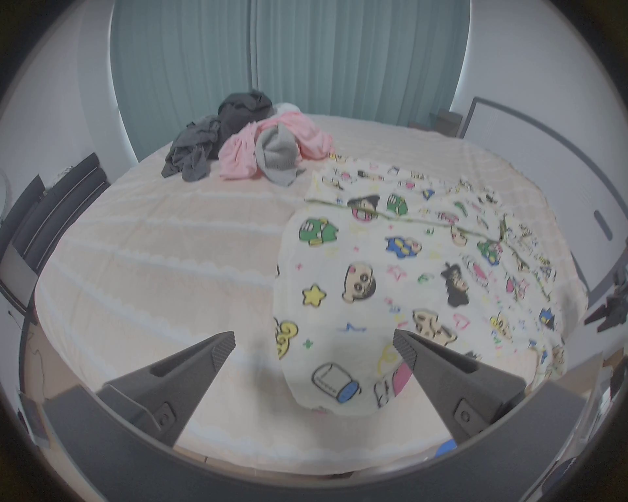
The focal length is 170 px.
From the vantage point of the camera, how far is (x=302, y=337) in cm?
14.2

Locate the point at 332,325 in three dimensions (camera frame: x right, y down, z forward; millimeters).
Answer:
(18, 69, 149)

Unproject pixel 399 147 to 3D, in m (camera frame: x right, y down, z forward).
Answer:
(0.333, -0.401, 0.553)

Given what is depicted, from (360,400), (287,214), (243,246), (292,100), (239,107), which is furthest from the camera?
(292,100)

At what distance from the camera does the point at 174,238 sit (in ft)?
0.68

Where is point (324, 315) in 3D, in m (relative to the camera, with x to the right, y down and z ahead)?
(0.010, 0.061, 0.154)

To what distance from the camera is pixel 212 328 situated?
0.457ft

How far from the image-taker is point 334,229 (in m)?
0.22

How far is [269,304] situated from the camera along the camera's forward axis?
0.16 metres

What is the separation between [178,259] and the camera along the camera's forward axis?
18.5 centimetres

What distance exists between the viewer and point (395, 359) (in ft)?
0.42

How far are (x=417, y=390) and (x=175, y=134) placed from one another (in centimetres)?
223.1

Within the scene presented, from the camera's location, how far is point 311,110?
1.16 metres

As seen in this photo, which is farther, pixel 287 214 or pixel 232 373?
pixel 287 214

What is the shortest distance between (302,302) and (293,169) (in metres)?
0.29

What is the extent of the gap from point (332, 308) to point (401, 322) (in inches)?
2.81

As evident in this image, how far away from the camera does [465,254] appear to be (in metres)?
0.21

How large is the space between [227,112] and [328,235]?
442 millimetres

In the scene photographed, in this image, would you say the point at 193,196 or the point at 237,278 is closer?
the point at 237,278

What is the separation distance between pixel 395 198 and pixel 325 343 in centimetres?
25.1

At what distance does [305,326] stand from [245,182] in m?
0.29

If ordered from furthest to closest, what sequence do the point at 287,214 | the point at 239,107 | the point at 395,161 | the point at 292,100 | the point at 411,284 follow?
the point at 292,100, the point at 395,161, the point at 239,107, the point at 287,214, the point at 411,284

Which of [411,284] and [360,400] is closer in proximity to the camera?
[360,400]
